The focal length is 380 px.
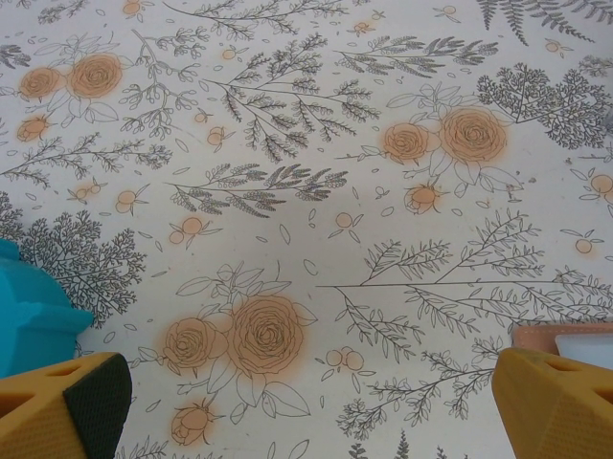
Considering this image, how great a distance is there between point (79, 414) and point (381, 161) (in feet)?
0.652

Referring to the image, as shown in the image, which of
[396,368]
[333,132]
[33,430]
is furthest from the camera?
[333,132]

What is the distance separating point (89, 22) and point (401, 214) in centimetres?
27.5

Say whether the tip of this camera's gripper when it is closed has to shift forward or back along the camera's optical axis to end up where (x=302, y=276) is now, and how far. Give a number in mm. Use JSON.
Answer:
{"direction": "forward", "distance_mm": 117}

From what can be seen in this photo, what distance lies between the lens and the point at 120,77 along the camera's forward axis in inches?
10.46

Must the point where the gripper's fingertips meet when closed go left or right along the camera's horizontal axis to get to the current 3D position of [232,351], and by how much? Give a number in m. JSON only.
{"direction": "left", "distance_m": 0.039}

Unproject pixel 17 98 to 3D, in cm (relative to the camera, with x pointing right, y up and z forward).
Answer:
(-20.2, 9.3, 26.5)

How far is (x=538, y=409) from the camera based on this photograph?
0.076m

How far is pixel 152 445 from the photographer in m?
0.187

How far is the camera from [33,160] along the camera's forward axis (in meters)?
0.247

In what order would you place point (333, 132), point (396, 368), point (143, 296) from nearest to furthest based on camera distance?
point (396, 368), point (143, 296), point (333, 132)

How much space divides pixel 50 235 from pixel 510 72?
0.312 m

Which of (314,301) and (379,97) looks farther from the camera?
(379,97)

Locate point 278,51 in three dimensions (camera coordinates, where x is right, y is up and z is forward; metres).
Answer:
(-0.017, 0.126, 0.265)

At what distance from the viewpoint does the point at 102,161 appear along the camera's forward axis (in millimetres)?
244

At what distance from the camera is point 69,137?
252 millimetres

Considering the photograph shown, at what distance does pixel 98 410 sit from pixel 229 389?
120 mm

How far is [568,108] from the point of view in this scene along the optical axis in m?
0.236

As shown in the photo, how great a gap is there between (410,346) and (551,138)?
15.6cm

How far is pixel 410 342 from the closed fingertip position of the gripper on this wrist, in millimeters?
118

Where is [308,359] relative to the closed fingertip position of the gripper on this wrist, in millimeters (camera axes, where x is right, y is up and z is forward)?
(1, -33, 103)

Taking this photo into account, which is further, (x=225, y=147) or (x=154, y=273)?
(x=225, y=147)

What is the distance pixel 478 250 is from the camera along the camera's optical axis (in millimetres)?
210

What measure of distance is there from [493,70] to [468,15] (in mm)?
50

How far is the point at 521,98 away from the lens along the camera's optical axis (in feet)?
0.789

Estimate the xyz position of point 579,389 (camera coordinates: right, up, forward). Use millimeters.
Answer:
(51, -29, 68)

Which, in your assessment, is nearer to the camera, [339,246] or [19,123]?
[339,246]
